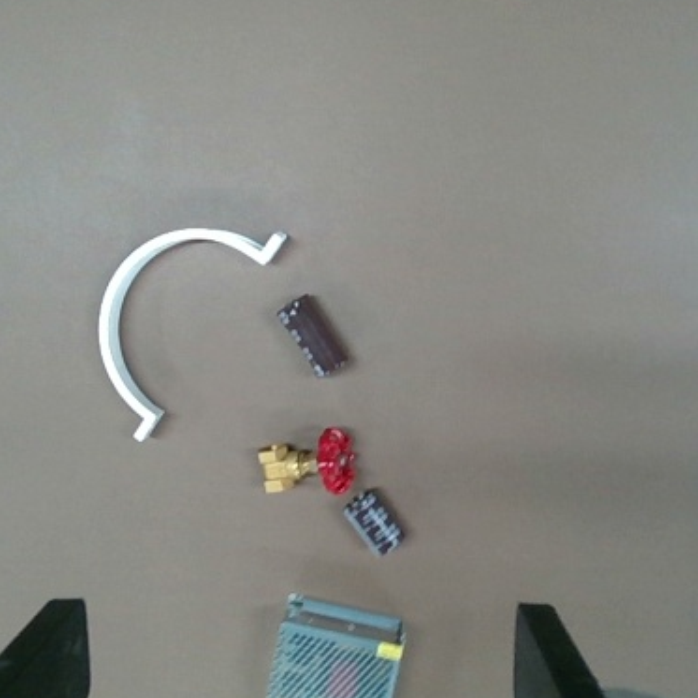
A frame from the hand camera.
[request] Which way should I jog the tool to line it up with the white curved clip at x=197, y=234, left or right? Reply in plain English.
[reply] To grasp the white curved clip at x=197, y=234, the jaws have to slide left.
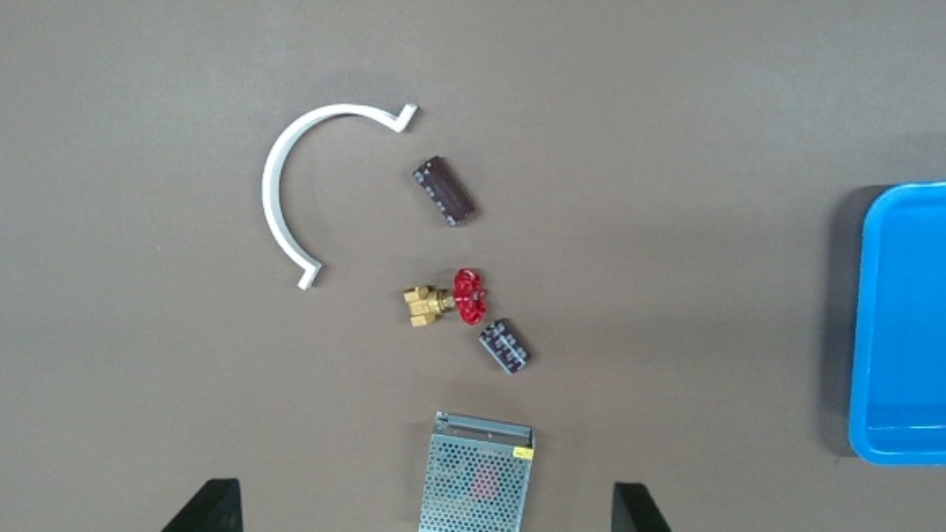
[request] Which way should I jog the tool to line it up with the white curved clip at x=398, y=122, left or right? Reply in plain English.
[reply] To grasp the white curved clip at x=398, y=122, the jaws have to slide left.
